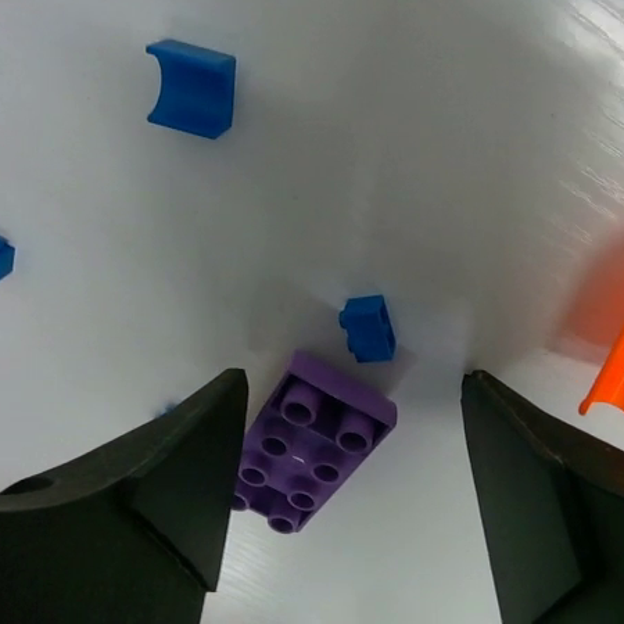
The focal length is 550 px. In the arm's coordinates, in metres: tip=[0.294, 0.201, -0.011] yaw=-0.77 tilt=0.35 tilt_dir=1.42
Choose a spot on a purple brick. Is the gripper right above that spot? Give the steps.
Purple brick: at (321, 423)
Where the gripper would land: (353, 377)
Error right in the picture: about -0.007 m
Error up in the picture: about -0.011 m
Picture right, in the arm's axes = (cos(yaw), sin(yaw)) = (cos(-0.77), sin(-0.77)) = (0.718, -0.696)
Picture up, in the arm's axes = (-sin(yaw), cos(yaw)) = (0.696, 0.718)
Move = error right * picture right + error up * picture up = -0.007 * (0.718, -0.696) + (-0.011) * (0.696, 0.718) = (-0.013, -0.003) m
Target = tip + move = (0.294, 0.201) + (-0.013, -0.003) = (0.281, 0.198) m
Distance to move = sqrt((-0.013)^2 + (-0.003)^2) = 0.013 m
Lined up (within 0.02 m)? 0.013 < 0.02, so yes
